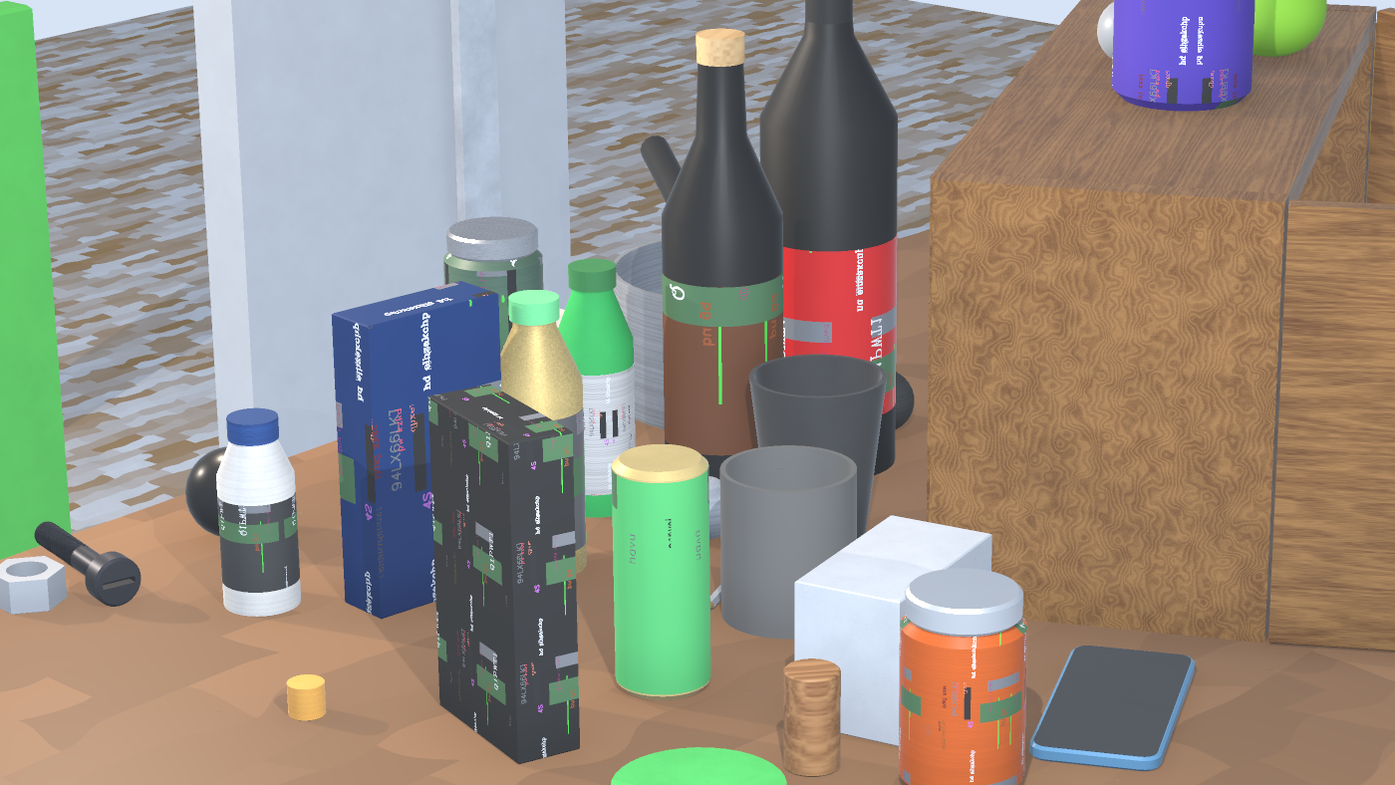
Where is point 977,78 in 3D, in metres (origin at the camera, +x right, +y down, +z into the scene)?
(0.570, -0.639, 6.948)

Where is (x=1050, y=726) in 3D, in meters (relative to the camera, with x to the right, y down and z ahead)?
(0.189, 0.179, 1.827)

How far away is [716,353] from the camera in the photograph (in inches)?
83.59

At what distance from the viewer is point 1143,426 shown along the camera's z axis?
6.342 feet

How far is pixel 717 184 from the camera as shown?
210.0cm

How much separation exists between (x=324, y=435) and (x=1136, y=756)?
272.0cm

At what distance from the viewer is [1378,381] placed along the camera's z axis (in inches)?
74.23

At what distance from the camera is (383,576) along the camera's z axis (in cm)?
199.3

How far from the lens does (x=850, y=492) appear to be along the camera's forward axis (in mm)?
1960

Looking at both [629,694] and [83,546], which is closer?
[629,694]

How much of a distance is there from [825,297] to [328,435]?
2316 millimetres

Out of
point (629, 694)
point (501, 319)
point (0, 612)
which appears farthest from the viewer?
point (501, 319)

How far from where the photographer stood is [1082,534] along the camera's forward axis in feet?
6.442

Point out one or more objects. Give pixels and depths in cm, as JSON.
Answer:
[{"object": "jar", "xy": [963, 679], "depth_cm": 172.9}, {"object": "mug", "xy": [780, 529], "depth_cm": 194.5}]

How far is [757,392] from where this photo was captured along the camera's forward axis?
2.072 meters

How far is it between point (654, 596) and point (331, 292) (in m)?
2.558

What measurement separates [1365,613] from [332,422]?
2631mm
